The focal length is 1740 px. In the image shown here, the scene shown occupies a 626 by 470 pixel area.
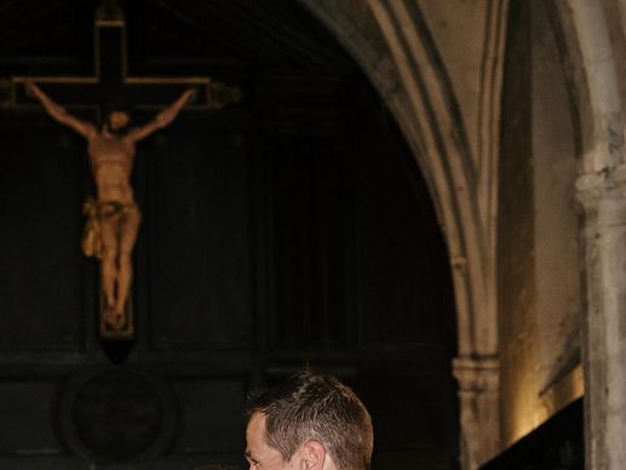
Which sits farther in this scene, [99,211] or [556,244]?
[99,211]

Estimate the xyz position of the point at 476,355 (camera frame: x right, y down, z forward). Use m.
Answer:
(1.17, 0.86, 12.45)

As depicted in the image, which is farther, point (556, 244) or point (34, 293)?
point (34, 293)

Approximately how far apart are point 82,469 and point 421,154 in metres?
3.43

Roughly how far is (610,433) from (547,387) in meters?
3.63

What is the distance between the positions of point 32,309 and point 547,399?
4262mm

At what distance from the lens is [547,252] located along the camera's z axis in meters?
10.8

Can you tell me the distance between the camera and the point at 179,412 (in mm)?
13106

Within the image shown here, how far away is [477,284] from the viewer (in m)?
12.5

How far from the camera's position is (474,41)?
1190 cm

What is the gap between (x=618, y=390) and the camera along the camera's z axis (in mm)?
7222

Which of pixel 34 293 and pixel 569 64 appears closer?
pixel 569 64

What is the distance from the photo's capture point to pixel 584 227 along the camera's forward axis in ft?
24.6

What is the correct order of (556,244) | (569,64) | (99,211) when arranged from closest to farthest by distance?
(569,64) → (556,244) → (99,211)

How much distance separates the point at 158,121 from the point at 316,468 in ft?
32.9

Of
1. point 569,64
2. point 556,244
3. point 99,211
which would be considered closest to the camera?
point 569,64

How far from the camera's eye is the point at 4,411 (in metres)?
13.0

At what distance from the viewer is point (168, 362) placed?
43.1 ft

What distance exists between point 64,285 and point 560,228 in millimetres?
4125

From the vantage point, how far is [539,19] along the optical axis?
1107 centimetres

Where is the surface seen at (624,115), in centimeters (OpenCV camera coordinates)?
(130, -50, 729)

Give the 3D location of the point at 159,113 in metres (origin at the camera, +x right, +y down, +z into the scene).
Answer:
(-1.16, -0.92, 13.16)

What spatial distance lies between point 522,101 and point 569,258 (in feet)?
3.96
